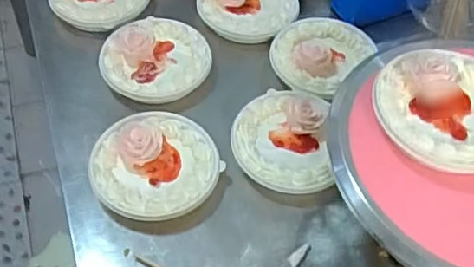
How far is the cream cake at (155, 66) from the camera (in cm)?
71.8
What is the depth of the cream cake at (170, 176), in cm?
62.1
